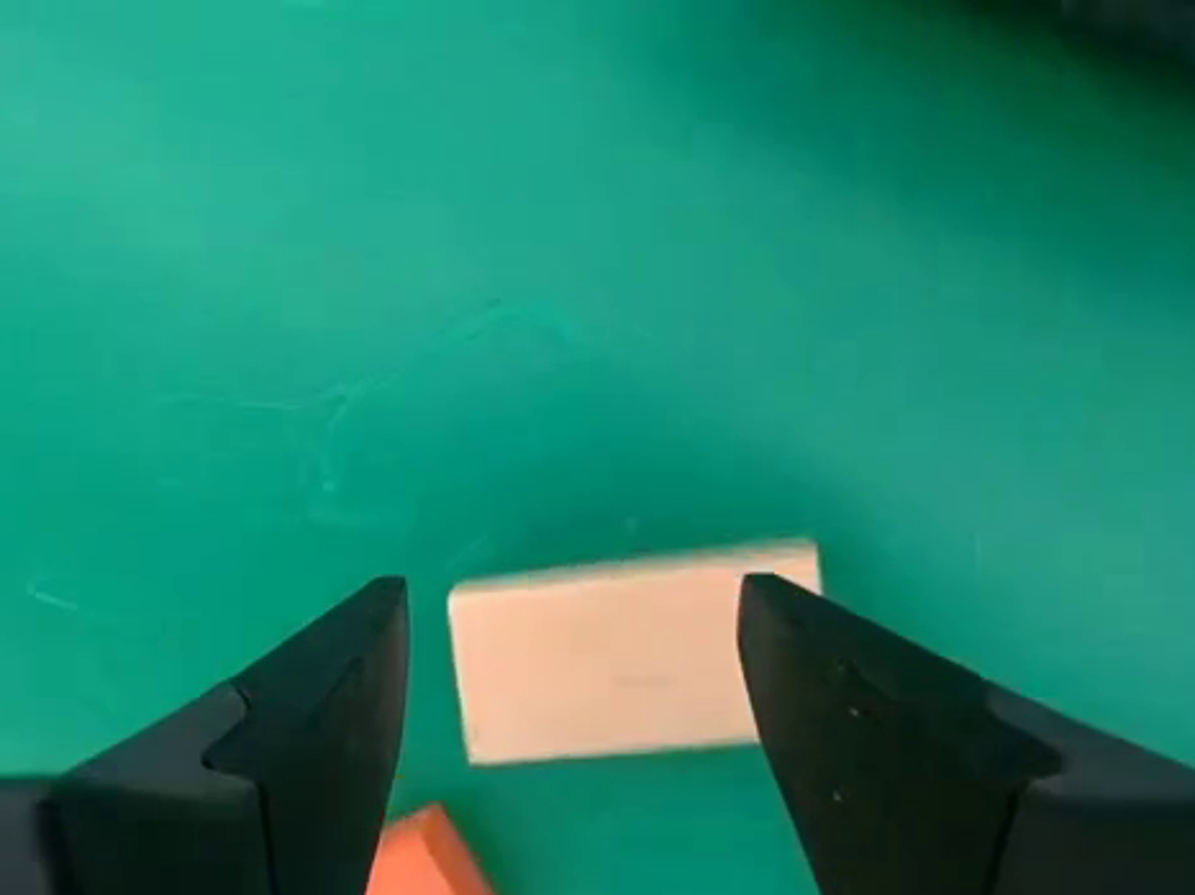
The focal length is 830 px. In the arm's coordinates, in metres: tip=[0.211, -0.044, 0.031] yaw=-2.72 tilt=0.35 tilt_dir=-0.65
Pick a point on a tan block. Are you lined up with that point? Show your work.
Tan block: pixel (637, 655)
Spot straight below the gripper: (583, 573)
Gap right in the image ~ 0.009 m
Gap up in the image ~ -0.013 m
Image right, in the arm's axes = (cos(yaw), sin(yaw)) = (cos(-2.72), sin(-2.72)) = (-0.912, -0.409)
Image up, in the arm's axes = (-sin(yaw), cos(yaw)) = (0.409, -0.912)
Move = gap right * image right + gap up * image up = 0.009 * (-0.912, -0.409) + (-0.013) * (0.409, -0.912) = (-0.014, 0.008) m
Goal = tip + move = (0.211, -0.044) + (-0.014, 0.008) = (0.197, -0.036) m
Length of the move = sqrt((-0.014)**2 + 0.008**2) = 0.016 m
Lined up (within 0.02 m)? 0.016 < 0.02, so yes
